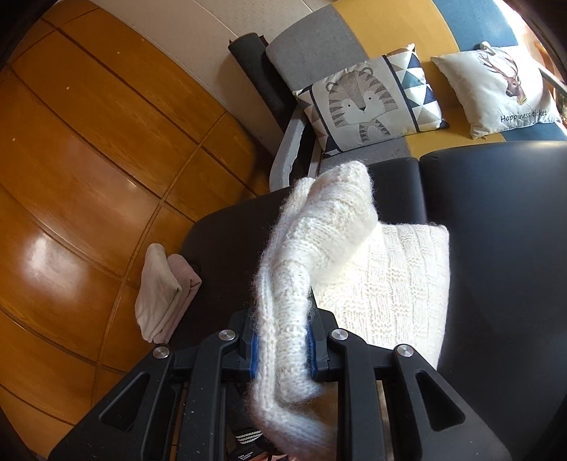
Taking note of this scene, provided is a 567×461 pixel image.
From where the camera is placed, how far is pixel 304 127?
81.9 centimetres

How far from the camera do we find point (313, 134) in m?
0.916

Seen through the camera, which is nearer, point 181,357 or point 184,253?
point 181,357

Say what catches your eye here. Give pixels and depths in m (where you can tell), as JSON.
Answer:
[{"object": "sofa", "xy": [312, 53], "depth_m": 0.628}, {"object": "folded pale garment", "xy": [165, 291], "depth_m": 0.531}, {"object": "black padded table", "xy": [496, 220]}, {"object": "white knit sweater", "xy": [386, 280]}, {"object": "deer cushion", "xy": [496, 89]}, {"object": "tiger cushion", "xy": [365, 103], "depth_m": 0.606}]

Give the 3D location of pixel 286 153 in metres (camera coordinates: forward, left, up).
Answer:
(0.714, -0.022, 0.288)

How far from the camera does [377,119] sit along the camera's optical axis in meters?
0.618

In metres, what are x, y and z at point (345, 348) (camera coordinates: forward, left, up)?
(0.069, -0.024, -0.040)

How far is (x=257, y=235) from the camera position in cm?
54.3

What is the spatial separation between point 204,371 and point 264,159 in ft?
4.964

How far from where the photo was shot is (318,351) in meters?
0.072

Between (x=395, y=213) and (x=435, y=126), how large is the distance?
1.731ft

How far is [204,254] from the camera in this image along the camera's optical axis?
687 millimetres

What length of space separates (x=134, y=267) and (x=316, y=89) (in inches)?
39.25

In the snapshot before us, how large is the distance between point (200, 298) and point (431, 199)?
23.45 inches

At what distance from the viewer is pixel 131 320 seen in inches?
26.88

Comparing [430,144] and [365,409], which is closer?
[365,409]

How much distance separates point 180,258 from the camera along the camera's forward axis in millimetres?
667

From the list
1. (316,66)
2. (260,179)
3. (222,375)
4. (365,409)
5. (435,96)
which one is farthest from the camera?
(260,179)
